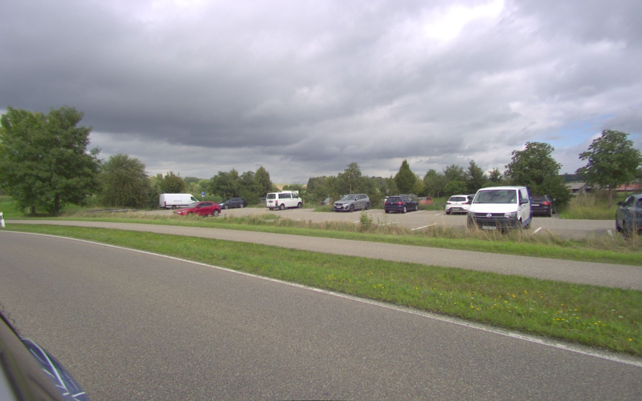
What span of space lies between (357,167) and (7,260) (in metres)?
30.5

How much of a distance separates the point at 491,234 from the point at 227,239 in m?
10.5

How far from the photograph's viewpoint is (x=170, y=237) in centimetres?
1561

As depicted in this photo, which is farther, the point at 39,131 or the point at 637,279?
the point at 39,131

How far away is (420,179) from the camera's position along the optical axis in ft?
201

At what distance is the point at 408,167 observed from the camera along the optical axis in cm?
4741

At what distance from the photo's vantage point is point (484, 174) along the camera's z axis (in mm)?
53325

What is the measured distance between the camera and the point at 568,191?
81.2 ft

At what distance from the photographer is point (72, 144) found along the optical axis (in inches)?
1349

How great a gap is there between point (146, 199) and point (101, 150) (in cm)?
1616

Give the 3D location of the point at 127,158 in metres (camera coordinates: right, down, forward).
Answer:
(-27.38, -5.76, 48.43)

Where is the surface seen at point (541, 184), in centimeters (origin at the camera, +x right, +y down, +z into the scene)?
(1772, -115, 2621)

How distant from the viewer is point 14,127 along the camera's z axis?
107ft

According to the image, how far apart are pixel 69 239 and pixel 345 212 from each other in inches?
876

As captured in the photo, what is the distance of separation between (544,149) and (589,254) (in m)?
20.8

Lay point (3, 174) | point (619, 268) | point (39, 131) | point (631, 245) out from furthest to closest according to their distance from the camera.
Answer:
point (39, 131) > point (3, 174) > point (631, 245) > point (619, 268)

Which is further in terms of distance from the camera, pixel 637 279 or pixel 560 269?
pixel 560 269

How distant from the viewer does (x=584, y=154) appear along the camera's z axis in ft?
70.4

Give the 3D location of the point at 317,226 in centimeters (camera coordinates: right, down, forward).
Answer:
(5, 145, 1826)

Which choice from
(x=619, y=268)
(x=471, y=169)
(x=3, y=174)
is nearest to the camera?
(x=619, y=268)

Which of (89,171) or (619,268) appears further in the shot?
(89,171)

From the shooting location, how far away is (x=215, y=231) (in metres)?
17.5

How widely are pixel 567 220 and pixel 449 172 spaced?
38719 millimetres
